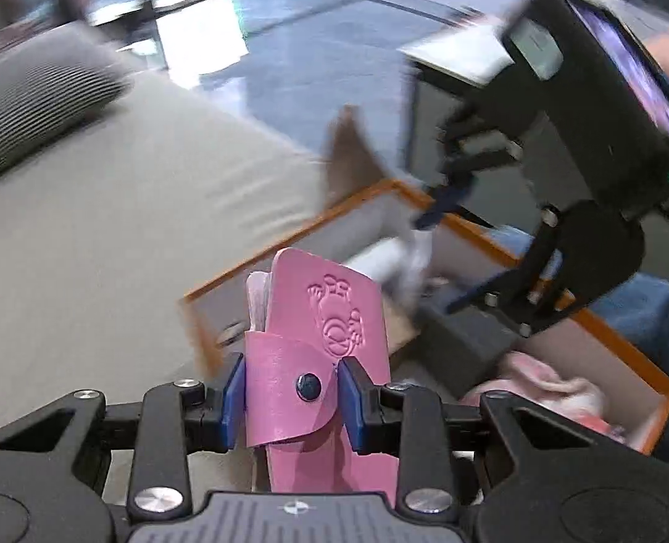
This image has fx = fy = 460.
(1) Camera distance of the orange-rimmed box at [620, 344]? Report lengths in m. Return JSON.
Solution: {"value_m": 0.266}
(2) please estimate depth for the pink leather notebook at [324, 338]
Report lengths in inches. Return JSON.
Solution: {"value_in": 6.3}
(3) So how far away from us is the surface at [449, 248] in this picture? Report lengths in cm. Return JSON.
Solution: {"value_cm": 36.5}
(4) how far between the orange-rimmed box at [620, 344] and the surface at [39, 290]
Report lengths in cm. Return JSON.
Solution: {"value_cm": 54.6}
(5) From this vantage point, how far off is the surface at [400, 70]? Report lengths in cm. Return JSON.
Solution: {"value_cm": 155.2}
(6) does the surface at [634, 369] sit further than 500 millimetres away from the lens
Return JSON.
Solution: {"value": false}
